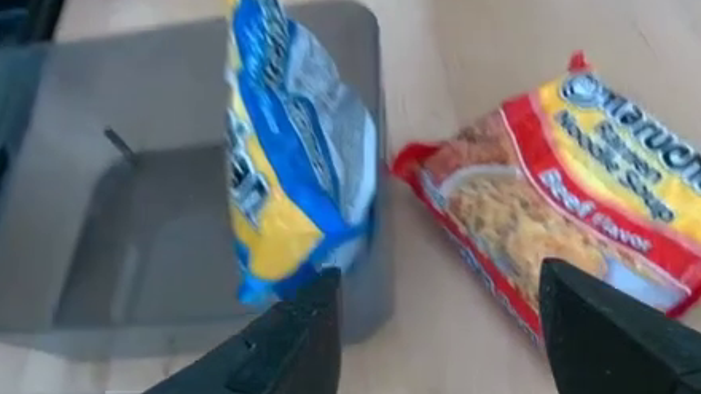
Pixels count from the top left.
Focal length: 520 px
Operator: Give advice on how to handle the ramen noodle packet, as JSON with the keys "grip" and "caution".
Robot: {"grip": "close the jaws gently around the packet", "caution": "avoid squeezing hard, as the dry noodles can break and the wrapper can tear"}
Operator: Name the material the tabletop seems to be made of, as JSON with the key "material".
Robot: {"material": "light wood or wood-look laminate"}
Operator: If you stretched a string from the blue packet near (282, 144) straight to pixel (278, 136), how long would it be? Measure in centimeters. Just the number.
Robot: 0.3
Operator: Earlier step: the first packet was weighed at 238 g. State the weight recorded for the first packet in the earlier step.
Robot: 238 g
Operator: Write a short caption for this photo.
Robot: Two food packets and a grey bin
